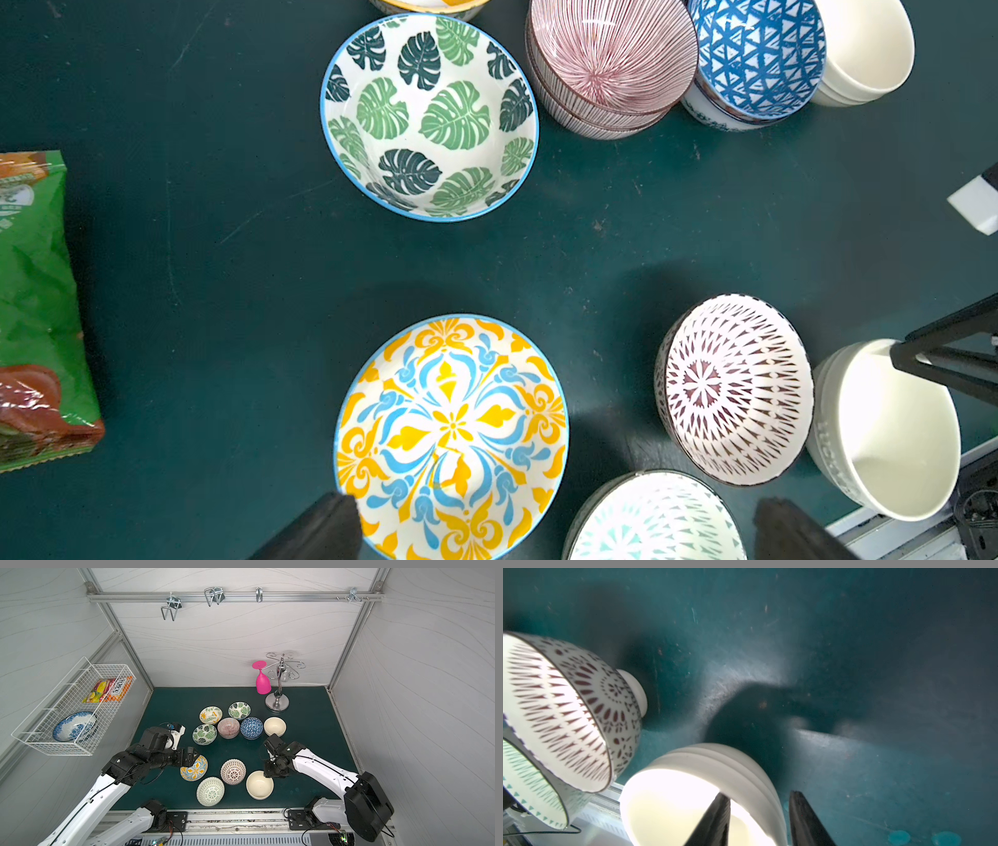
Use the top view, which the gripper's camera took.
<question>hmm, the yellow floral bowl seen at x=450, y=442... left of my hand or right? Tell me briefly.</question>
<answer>Looks like left.</answer>
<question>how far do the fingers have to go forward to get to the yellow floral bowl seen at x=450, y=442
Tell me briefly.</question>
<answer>124 mm along the approach axis.</answer>
